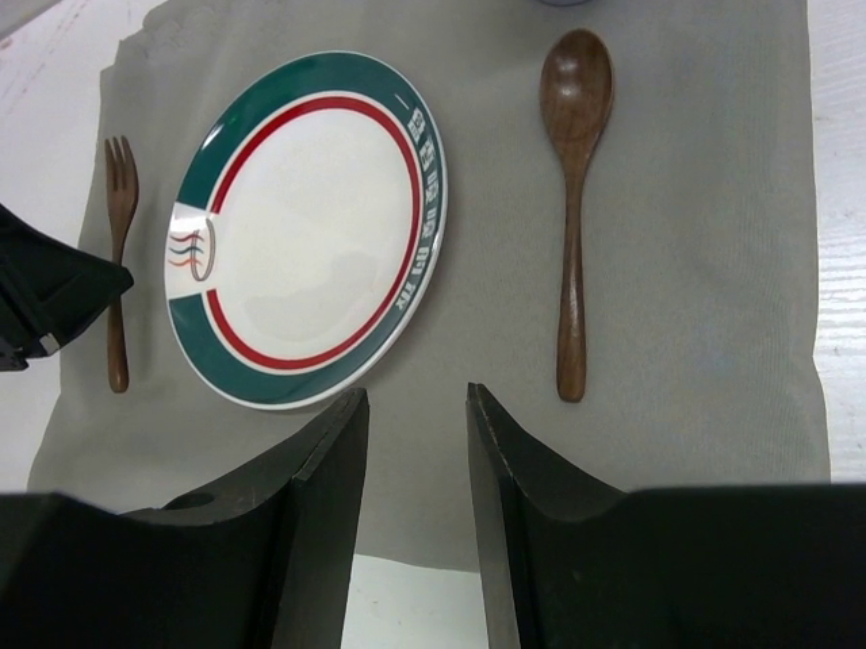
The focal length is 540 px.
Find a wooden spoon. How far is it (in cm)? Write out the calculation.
Pixel: (574, 203)
Opposite edges: (577, 30), (577, 402)
Span in pixels = 402 − 30 = 372 px
Physical span ≈ 16.1 cm
Depth = focal length × physical span / span in pixels = 540 × 16.1 / 372 = 23.4 cm
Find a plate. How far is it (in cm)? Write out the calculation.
Pixel: (305, 223)
Opposite edges: (241, 403), (371, 57)
Span in pixels = √((371 − 241)² + (403 − 57)²) = 370 px
Physical span ≈ 19.8 cm
Depth = focal length × physical span / span in pixels = 540 × 19.8 / 370 = 28.9 cm
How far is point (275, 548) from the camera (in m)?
0.064
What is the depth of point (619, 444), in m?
0.215
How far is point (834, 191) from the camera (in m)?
0.194
